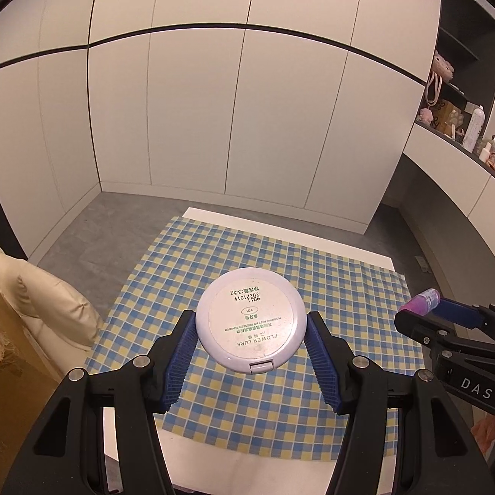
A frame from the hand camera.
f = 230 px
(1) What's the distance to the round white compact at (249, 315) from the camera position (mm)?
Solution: That's 112 mm.
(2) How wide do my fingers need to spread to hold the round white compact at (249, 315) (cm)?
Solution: 5 cm, roughly.
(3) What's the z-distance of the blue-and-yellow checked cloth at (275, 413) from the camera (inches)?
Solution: Roughly 11 in.
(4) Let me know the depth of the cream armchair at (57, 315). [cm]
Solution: 28 cm.
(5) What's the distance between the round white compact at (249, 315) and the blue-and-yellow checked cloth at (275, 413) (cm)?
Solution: Approximately 25 cm.
